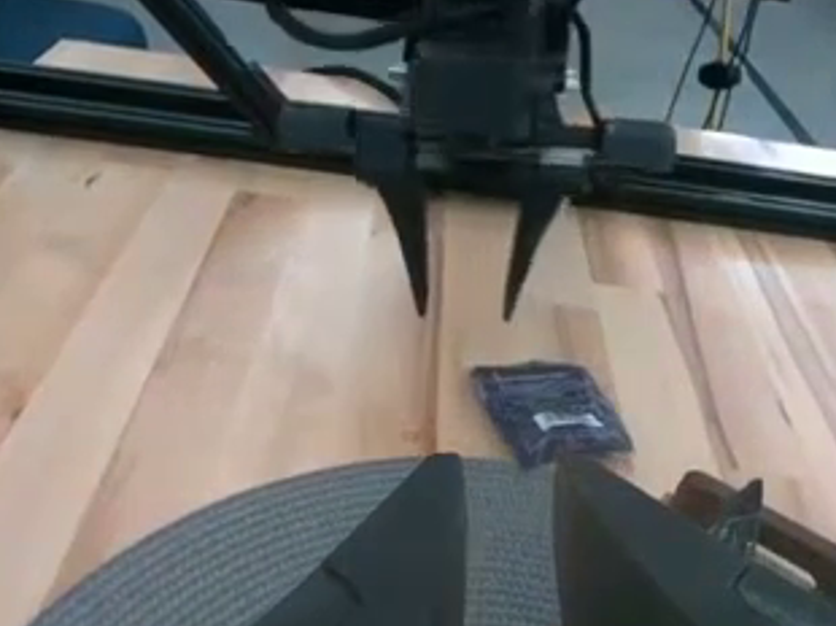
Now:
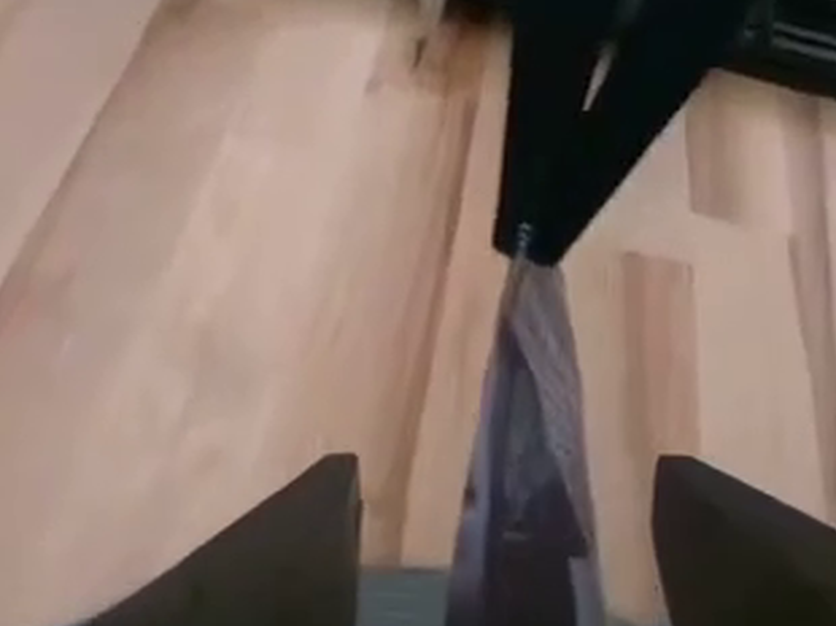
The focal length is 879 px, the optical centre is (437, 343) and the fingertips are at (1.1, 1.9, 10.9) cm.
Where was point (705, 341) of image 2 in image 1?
[613, 348]
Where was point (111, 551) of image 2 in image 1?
[258, 469]
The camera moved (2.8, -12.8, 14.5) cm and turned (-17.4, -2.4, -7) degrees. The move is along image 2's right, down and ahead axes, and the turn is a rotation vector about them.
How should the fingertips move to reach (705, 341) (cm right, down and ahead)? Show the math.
In image 1: (613, 348)
Lens distortion: small
With the camera's turn undone = (613, 348) rotated by (17.4, 2.4, 7) degrees = (675, 98)
Parallax in y = 98 - 341 = -243 px
Pixels from centre = 98 - 343 = -245 px
Depth = (focal length * move down - pixels from centre * move ahead) / parallax = (879 * (-12.8) - (-245) * 14.5) / (-243) = (-11251.2 - (-3552.5)) / (-243) = -7698.7 / (-243) = 31.7 cm
Right of the camera = (x - centre x) * depth / focal length = (705 - 437) * 31.7 / 879 = 9.7 cm
Down from the camera = (y - centre y) * depth / focal length = (341 - 343) * 31.7 / 879 = -0.1 cm
From the fingertips = (right, down, depth) - fingertips = (9.7, -0.1, 31.7) - (1.1, 1.9, 10.9) = (8.6, -2.0, 20.8) cm
Would the fingertips close on that exact spot? no
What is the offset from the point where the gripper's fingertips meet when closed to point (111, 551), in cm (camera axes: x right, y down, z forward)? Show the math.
In image 1: (258, 469)
Lens distortion: small
With the camera's turn undone = (258, 469) rotated by (17.4, 2.4, 7) degrees = (298, 180)
Parallax in y = 180 - 551 = -371 px
Pixels from centre = 180 - 343 = -163 px
Depth = (focal length * move down - pixels from centre * move ahead) / parallax = (879 * (-12.8) - (-163) * 14.5) / (-371) = (-11251.2 - (-2363.5)) / (-371) = -8887.7 / (-371) = 24.0 cm
Right of the camera = (x - centre x) * depth / focal length = (111 - 437) * 24.0 / 879 = -8.9 cm
Down from the camera = (y - centre y) * depth / focal length = (551 - 343) * 24.0 / 879 = 5.7 cm
From the fingertips = (right, down, depth) - fingertips = (-8.9, 5.7, 24.0) - (1.1, 1.9, 10.9) = (-10.0, 3.8, 13.1) cm
Would the fingertips close on that exact spot? no
